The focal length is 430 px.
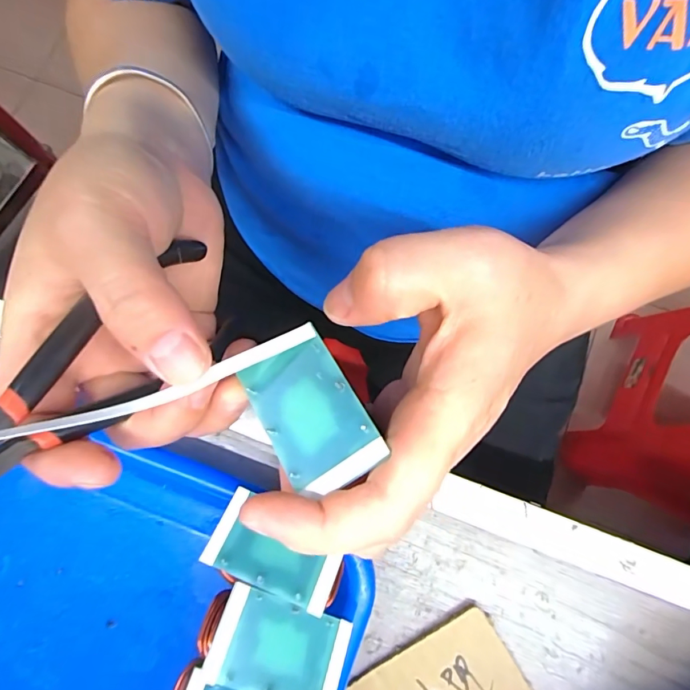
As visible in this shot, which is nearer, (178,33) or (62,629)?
(62,629)

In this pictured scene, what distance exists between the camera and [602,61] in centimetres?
13.8

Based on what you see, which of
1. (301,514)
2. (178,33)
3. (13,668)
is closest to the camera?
(301,514)

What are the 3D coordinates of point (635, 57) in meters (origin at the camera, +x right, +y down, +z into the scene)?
(0.090, -0.089, 0.134)

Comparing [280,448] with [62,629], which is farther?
[62,629]

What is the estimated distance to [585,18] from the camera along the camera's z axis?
0.130m

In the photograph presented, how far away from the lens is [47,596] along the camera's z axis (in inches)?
8.14

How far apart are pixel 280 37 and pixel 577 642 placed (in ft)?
0.992

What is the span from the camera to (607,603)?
0.212 m

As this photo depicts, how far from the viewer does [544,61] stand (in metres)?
0.143

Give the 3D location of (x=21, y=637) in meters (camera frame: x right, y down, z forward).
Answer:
(-0.152, 0.137, 0.203)

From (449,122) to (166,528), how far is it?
227 millimetres

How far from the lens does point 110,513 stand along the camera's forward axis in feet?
0.704

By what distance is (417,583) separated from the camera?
0.701 feet

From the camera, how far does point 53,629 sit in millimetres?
205

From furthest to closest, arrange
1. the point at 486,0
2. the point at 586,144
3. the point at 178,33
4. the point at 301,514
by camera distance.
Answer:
the point at 178,33
the point at 586,144
the point at 486,0
the point at 301,514

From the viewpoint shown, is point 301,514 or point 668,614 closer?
point 301,514

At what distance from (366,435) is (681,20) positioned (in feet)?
0.489

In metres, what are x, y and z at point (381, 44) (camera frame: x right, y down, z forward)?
(0.014, -0.114, 0.164)

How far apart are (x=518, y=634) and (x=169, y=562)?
0.568 ft

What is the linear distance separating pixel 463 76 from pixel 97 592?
278mm

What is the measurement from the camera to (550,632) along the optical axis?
0.690 ft

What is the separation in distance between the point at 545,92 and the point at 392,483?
0.464 feet
